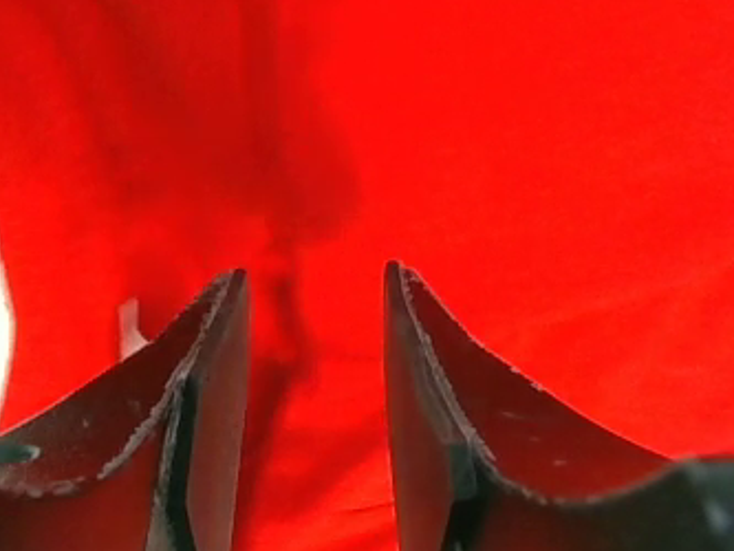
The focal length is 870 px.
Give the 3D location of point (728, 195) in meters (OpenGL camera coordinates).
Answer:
(0.074, 0.017, -0.180)

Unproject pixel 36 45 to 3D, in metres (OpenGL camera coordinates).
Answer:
(-0.056, 0.039, -0.141)

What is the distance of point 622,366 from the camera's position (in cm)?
20.9

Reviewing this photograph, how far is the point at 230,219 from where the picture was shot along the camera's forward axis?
165 mm

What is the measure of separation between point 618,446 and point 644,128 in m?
0.104

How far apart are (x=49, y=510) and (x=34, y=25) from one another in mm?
115

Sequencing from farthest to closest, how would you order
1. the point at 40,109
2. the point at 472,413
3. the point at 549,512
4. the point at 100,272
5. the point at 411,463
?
the point at 100,272 > the point at 40,109 > the point at 411,463 > the point at 472,413 > the point at 549,512

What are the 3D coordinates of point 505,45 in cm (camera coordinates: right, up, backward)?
(2.6, 4.3, -16.0)

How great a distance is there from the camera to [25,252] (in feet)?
0.546

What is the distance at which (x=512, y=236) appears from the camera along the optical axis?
17.7 centimetres

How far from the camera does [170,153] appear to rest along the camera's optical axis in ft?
0.510

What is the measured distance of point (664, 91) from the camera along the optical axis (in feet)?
0.550

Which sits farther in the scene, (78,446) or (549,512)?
(78,446)

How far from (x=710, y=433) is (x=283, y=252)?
13.0 centimetres

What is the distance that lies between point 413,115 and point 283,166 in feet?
0.087

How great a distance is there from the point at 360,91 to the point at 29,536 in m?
0.122

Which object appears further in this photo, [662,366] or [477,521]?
[662,366]

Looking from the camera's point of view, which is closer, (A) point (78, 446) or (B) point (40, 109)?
(A) point (78, 446)

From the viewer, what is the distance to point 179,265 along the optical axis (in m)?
0.169

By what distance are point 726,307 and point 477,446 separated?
147 millimetres

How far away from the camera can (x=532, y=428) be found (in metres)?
0.086

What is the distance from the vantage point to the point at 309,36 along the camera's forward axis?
0.150 metres

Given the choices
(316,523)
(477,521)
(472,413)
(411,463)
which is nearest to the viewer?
(477,521)
